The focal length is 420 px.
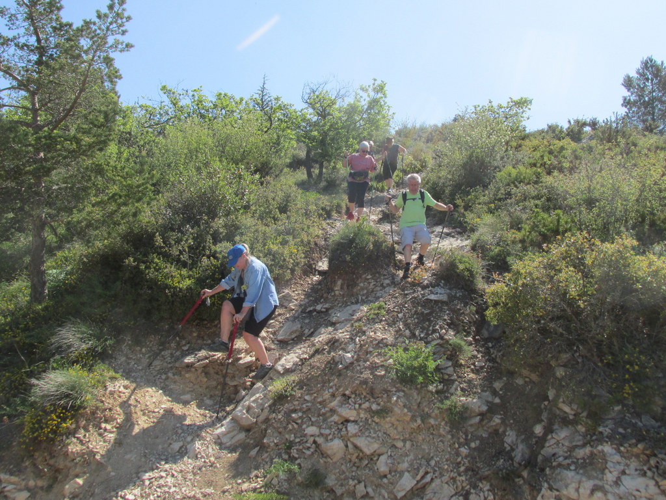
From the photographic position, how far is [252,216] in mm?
8984

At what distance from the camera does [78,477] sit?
17.9 ft

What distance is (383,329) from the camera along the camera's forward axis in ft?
20.1

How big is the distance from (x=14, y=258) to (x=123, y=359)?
32.2 feet

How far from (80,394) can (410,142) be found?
56.1 feet

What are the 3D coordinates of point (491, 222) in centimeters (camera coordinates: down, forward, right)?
(-54, 816, 306)

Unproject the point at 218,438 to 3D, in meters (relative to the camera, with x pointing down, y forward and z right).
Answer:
(2.54, 5.68, -1.54)

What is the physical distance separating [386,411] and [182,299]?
4019 mm

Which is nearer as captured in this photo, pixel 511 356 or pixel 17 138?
pixel 511 356

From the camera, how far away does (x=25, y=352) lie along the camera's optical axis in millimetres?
6852

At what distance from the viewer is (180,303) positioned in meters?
7.26

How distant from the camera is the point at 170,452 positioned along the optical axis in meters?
5.65

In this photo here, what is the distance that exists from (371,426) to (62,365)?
4.81m

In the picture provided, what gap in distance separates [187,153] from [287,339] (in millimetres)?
6280

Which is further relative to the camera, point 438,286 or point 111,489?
point 438,286

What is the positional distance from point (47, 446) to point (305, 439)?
347cm

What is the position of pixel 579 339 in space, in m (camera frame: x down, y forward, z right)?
(1.01, 4.78, 2.79)

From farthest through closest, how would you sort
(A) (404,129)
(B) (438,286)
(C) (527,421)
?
(A) (404,129) → (B) (438,286) → (C) (527,421)

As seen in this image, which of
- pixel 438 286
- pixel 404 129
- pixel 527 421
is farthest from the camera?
pixel 404 129

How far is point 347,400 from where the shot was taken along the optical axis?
5375mm

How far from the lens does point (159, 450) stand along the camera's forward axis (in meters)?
5.68

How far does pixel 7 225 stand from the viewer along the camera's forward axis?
335 inches

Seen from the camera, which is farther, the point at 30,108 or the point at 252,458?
the point at 30,108
